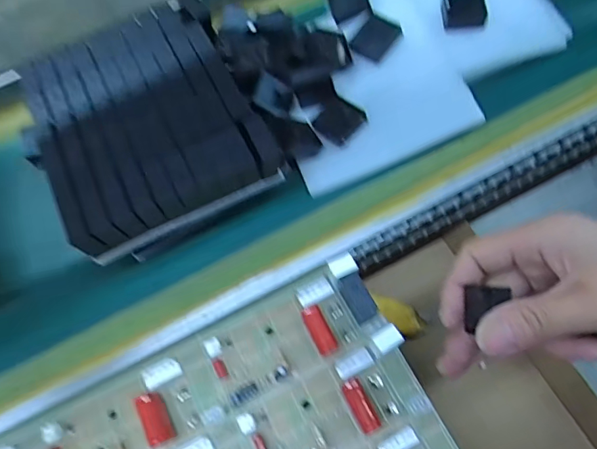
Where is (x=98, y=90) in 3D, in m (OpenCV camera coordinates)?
(-0.110, -0.074, 0.262)

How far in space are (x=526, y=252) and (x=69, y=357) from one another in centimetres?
24.7

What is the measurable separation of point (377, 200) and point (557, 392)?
0.195 meters

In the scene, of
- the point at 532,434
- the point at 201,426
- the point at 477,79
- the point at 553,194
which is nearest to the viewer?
the point at 201,426

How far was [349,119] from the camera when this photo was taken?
29.1 cm

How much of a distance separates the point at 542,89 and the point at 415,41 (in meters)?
0.084

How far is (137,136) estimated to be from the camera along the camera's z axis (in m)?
0.244

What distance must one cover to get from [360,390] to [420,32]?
22.3 centimetres

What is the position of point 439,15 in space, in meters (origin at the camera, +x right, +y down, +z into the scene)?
(0.091, -0.135, 0.312)

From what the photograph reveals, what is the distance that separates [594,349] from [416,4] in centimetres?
23.1

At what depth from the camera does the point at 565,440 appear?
0.331 meters

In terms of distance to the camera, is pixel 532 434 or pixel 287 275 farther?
pixel 532 434

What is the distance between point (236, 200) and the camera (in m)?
0.259

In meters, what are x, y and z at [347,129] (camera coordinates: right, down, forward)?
(0.030, -0.058, 0.290)

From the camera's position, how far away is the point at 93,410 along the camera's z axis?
0.261 metres

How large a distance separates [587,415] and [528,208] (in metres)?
0.163

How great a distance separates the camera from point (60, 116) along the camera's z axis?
0.255m

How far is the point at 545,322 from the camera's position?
0.209 metres

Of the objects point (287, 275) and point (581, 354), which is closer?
point (581, 354)

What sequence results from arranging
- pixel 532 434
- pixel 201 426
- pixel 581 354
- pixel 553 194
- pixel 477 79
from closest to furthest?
pixel 581 354 → pixel 201 426 → pixel 477 79 → pixel 532 434 → pixel 553 194

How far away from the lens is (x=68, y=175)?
0.238m

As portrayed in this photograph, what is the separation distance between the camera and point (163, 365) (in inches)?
10.33

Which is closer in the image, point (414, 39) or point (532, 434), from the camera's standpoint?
point (414, 39)
